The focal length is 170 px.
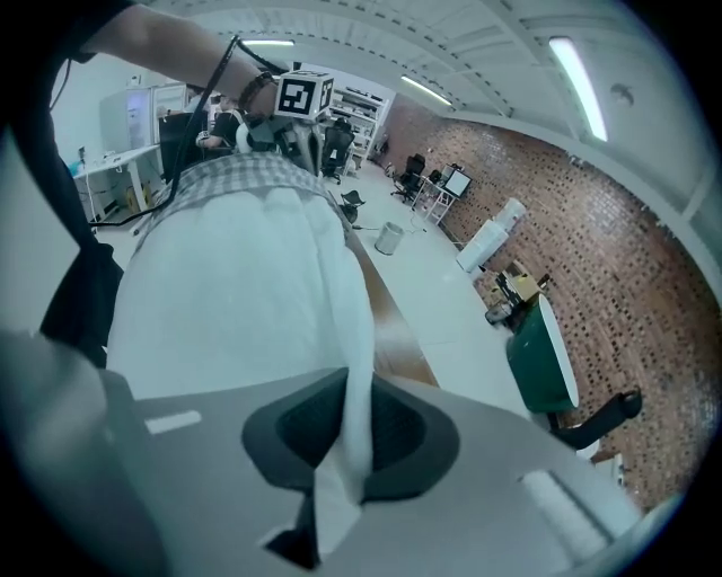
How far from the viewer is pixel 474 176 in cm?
267.0

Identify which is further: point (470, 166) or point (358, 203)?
point (470, 166)

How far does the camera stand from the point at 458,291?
204.5 cm

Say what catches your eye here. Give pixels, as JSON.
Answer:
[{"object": "white pillow", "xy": [236, 294]}]

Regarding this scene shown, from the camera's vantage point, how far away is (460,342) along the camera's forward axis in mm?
1479

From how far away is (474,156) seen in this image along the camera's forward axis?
2.619 metres

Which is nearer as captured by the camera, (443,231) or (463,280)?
(463,280)

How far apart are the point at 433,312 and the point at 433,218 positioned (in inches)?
103.54

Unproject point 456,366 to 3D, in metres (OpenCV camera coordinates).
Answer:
(0.820, 0.703, 1.270)

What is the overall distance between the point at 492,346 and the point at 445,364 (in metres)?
0.863

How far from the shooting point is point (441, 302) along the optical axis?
1.771m

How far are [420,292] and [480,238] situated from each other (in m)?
1.490

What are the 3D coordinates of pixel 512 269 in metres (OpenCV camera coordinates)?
(1.992, -0.188, 1.804)

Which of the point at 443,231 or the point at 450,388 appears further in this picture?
the point at 443,231

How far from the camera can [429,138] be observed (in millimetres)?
3753

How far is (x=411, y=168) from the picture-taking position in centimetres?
340.4

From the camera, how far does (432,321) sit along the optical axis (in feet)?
5.018

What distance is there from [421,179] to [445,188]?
828 millimetres
